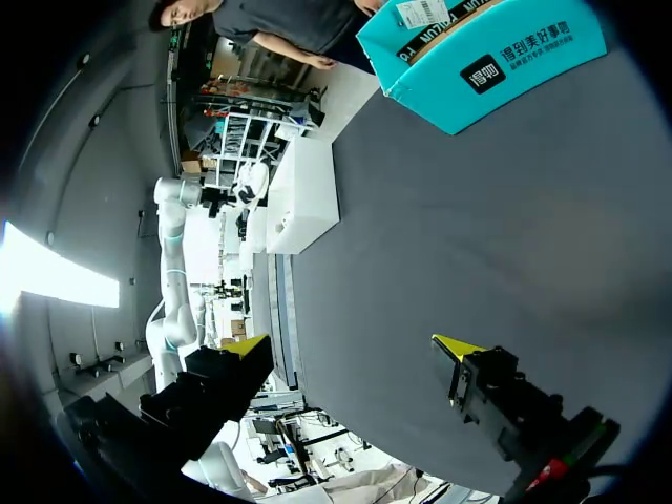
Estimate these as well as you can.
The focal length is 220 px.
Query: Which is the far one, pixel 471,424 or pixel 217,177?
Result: pixel 217,177
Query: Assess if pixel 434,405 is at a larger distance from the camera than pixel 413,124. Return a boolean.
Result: false
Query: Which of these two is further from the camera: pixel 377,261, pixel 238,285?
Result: pixel 238,285
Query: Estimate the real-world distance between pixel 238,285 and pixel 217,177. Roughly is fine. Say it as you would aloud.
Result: two hundred forty-one centimetres
